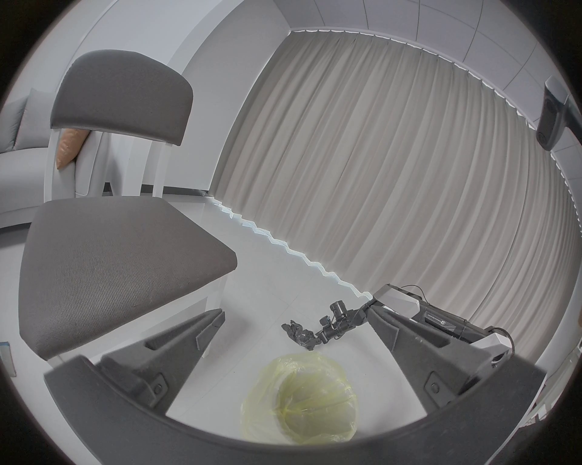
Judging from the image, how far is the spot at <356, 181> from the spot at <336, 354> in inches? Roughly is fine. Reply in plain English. Straight line: 51 in.
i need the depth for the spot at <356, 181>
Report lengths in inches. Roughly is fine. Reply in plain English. Roughly 51 in from the viewpoint.
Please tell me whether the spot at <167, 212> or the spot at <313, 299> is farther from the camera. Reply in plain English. The spot at <313, 299> is more distant.
